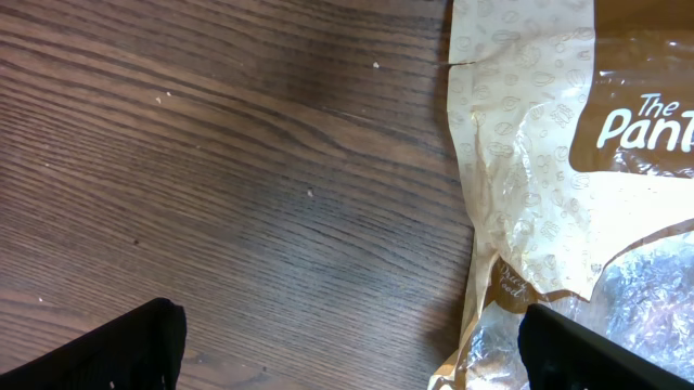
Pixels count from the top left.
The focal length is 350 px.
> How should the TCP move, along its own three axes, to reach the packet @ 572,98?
Move 73 millimetres right, 51 millimetres up and 45 millimetres forward.
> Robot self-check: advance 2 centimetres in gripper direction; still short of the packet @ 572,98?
Yes
